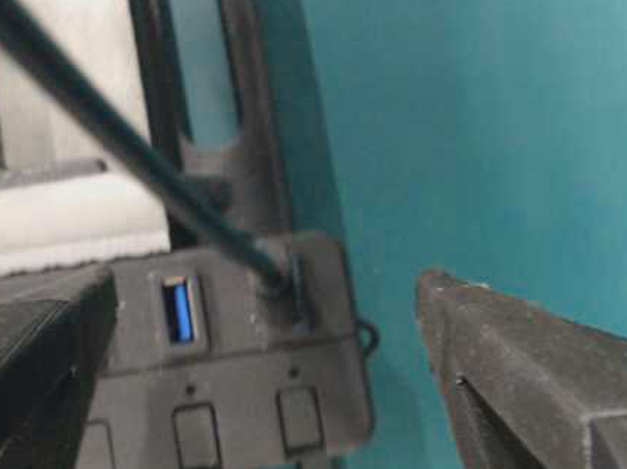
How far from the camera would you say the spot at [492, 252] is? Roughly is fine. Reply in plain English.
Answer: The picture puts the spot at [492, 252] at a depth of 254mm.
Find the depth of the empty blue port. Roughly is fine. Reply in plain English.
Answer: In camera coordinates, the empty blue port has a depth of 190mm.
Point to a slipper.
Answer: There isn't a slipper in this view.
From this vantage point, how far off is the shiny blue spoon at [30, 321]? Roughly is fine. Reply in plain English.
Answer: This image doesn't seem to have a shiny blue spoon in it.
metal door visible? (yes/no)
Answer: No.
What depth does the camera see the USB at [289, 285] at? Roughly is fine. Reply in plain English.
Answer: From the viewpoint of this photo, the USB at [289, 285] is 166mm away.
